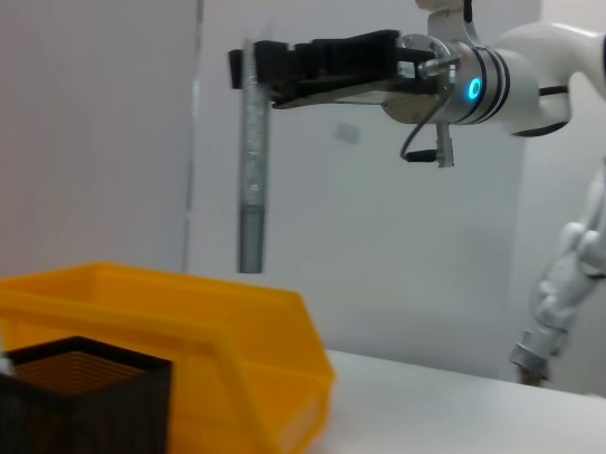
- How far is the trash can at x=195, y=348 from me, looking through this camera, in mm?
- About 398 millimetres.
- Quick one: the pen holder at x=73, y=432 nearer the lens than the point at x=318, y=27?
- Yes.
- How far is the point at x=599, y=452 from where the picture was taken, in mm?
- About 569 millimetres.
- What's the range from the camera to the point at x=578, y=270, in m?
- About 1.781 metres.
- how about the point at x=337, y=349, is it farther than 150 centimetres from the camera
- No.
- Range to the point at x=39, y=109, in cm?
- About 59.9 centimetres.
